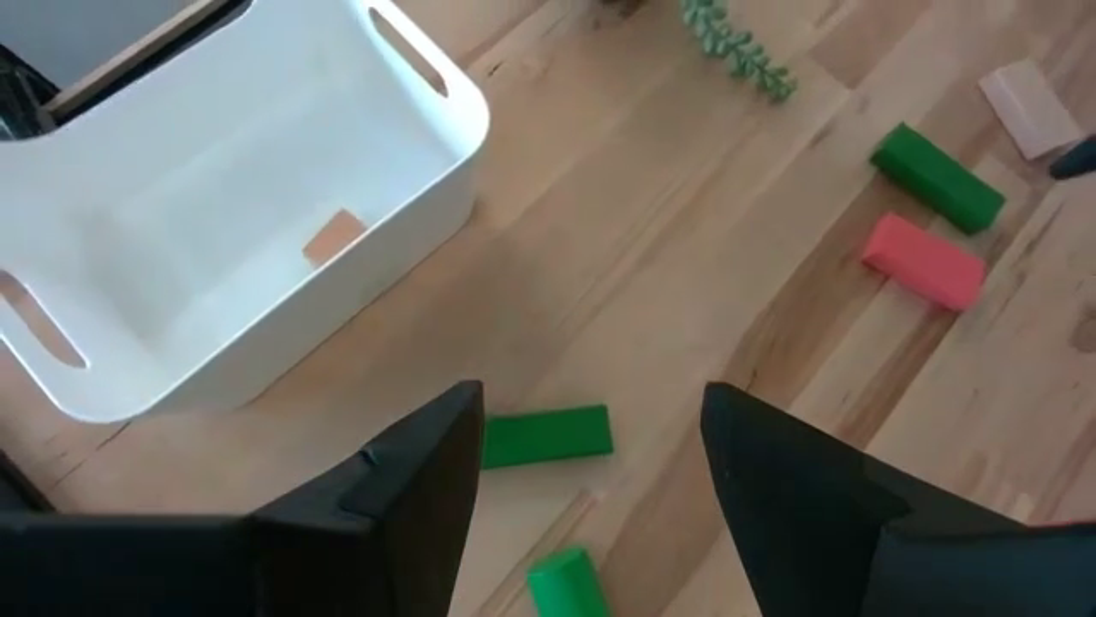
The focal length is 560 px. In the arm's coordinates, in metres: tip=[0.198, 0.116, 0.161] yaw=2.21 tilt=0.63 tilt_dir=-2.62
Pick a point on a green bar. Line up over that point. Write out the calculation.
Green bar: pixel (545, 436)
Going straight down, the gripper lands at: (546, 446)
Error right in the image ~ 0.000 m
Error up in the image ~ 0.005 m
Image right, in the arm's axes = (cos(yaw), sin(yaw)) = (cos(2.21), sin(2.21)) = (-0.597, 0.803)
Image up, in the arm's axes = (-sin(yaw), cos(yaw)) = (-0.803, -0.597)
Move = error right * image right + error up * image up = 0.000 * (-0.597, 0.803) + 0.005 * (-0.803, -0.597) = (-0.004, -0.003) m
Goal = tip + move = (0.198, 0.116) + (-0.004, -0.003) = (0.194, 0.113) m
Distance to move = sqrt((-0.004)**2 + (-0.003)**2) = 0.005 m
Lined up to begin with (within 0.02 m)? 0.005 < 0.02, so yes
